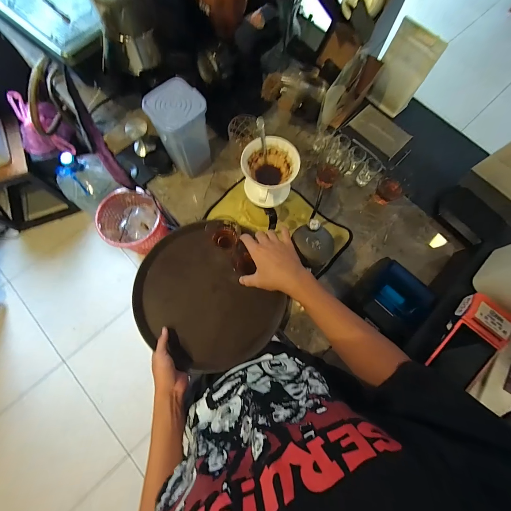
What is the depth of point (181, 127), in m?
0.550
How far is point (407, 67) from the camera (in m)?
0.664
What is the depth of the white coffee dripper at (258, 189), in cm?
53.8
